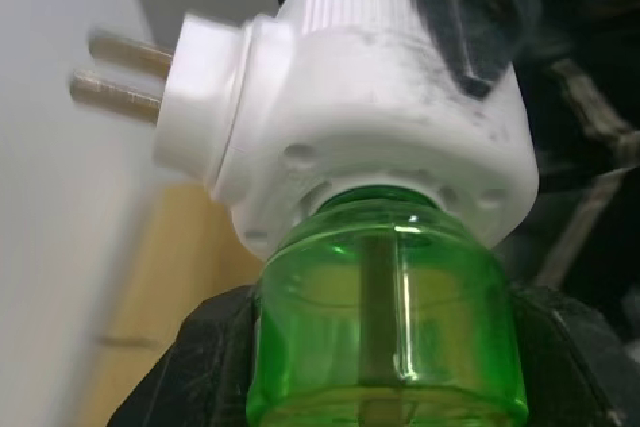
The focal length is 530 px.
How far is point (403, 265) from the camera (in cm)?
7.4
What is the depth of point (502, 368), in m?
0.073
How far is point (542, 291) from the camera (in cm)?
8.2
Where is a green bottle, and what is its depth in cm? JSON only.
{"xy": [388, 356], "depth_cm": 6.8}
